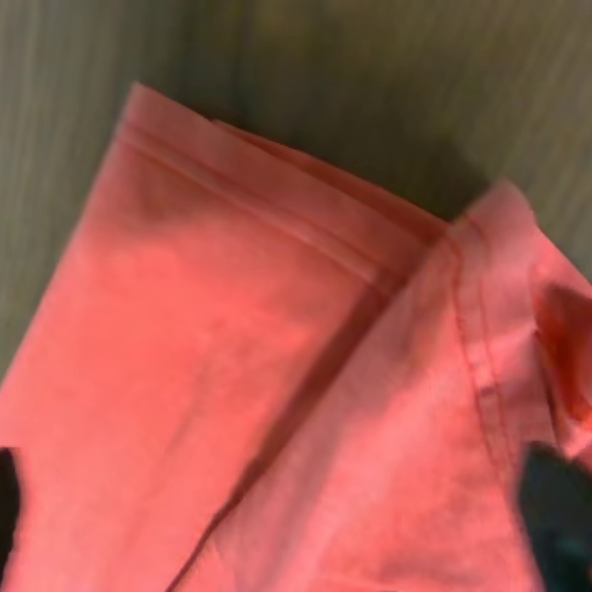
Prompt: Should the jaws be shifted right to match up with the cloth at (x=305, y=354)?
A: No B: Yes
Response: B

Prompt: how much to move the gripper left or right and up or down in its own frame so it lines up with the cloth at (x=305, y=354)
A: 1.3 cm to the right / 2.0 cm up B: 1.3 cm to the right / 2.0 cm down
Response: B

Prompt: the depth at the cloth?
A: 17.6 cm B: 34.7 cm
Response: A

